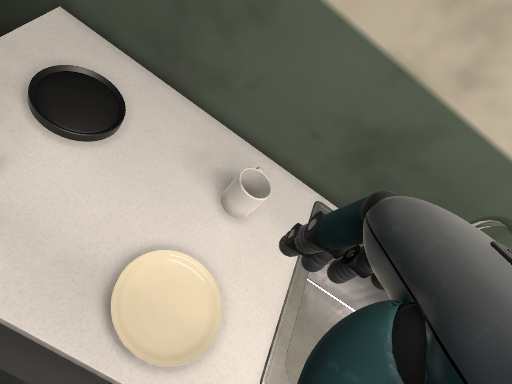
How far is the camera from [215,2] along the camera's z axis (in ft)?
2.548

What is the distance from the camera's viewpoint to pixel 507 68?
689mm

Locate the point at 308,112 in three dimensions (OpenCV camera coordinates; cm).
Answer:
(12.1, -18.4, 88.2)

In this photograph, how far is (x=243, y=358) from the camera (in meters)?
0.702

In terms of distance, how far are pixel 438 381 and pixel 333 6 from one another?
0.749 meters

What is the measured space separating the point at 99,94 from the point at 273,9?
401 millimetres

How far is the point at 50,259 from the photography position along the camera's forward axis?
0.618 metres

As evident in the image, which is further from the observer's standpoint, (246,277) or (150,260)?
(246,277)

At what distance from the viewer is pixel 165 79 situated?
94.7 centimetres

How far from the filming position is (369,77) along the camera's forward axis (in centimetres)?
78.1

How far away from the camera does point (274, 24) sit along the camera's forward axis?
769mm

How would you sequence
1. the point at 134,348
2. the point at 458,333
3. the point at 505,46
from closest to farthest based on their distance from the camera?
the point at 458,333, the point at 134,348, the point at 505,46

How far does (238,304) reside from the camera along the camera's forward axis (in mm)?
751

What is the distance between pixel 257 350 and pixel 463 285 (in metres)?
0.699

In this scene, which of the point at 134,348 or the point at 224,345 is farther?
the point at 224,345

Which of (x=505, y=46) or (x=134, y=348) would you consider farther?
(x=505, y=46)

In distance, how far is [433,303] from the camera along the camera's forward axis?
86 mm

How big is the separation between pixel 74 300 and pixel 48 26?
2.033 feet

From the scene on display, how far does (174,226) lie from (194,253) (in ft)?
0.221

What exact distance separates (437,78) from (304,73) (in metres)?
0.262

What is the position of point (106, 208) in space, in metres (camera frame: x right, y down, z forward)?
(-0.278, 0.031, 0.710)

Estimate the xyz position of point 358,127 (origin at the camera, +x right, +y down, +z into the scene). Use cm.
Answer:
(23.3, -14.6, 86.7)

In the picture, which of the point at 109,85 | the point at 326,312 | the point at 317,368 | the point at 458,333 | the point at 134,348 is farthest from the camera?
the point at 326,312
